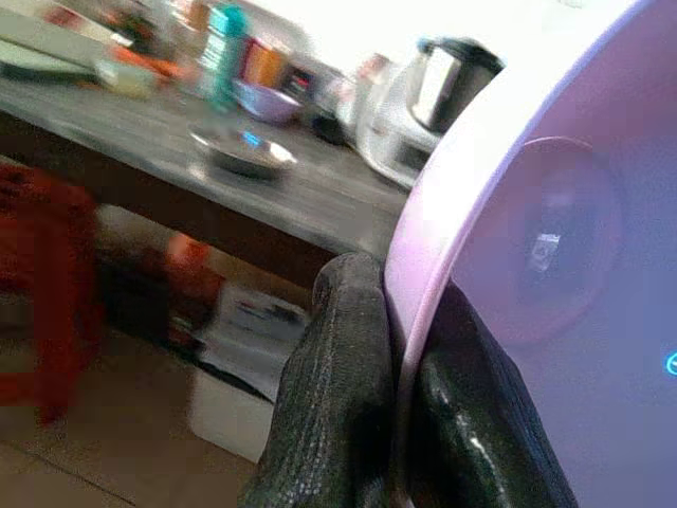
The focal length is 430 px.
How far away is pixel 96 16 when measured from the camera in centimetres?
106.6

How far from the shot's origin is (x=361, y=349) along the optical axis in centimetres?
6.2

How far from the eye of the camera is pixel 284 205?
1.800 feet

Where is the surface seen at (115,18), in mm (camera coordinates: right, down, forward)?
(-522, -535, 991)

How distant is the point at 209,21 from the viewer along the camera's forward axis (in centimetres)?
105.3

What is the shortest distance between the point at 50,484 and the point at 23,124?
707mm

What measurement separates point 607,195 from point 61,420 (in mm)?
1142

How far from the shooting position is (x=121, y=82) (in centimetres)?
75.2

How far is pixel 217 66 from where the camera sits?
0.834 m

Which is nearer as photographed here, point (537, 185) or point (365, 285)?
point (365, 285)

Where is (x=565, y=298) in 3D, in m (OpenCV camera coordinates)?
(0.071, 0.016, 0.133)

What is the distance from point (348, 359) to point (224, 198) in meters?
0.484

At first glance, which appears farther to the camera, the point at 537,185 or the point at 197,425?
the point at 197,425

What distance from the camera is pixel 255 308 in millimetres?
1085

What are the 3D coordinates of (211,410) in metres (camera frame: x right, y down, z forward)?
(-0.293, 0.369, 0.969)

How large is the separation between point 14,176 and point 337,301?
1.104 metres

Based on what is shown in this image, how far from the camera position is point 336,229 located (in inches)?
21.33

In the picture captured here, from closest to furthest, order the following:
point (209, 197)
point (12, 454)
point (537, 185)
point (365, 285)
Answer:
1. point (365, 285)
2. point (537, 185)
3. point (209, 197)
4. point (12, 454)

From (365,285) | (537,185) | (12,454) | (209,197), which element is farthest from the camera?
(12,454)

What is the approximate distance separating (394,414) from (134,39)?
3.899 ft

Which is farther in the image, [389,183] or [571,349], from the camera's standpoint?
[389,183]

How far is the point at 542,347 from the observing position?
5.36 inches
